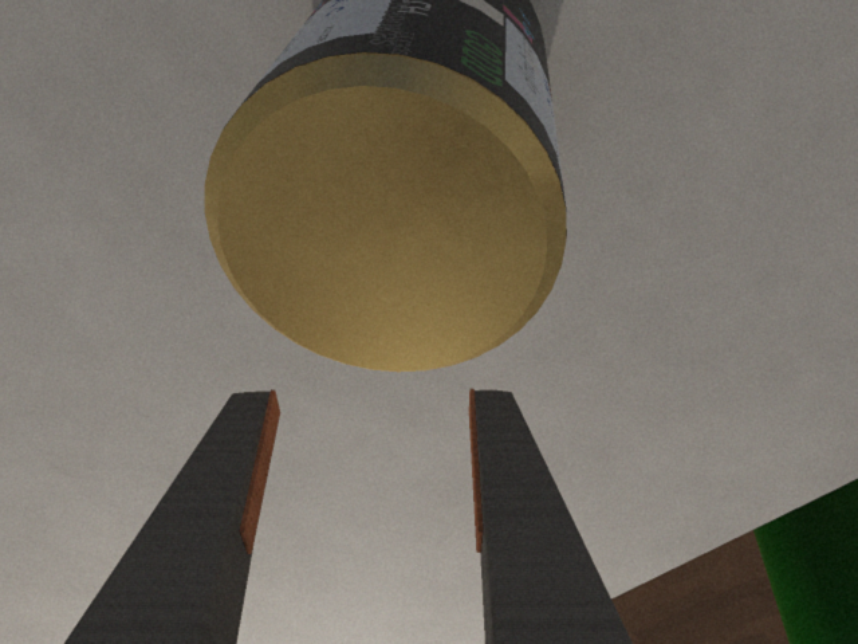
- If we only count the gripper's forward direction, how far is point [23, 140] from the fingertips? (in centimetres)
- 15.6 centimetres
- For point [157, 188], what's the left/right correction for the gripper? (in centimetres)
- 9.3 centimetres to the left
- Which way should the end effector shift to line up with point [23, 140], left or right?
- left
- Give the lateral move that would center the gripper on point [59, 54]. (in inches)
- 4.5 inches to the left
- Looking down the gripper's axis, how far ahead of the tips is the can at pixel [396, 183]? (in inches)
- 1.4 inches
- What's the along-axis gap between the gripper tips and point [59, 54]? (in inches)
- 6.1 inches
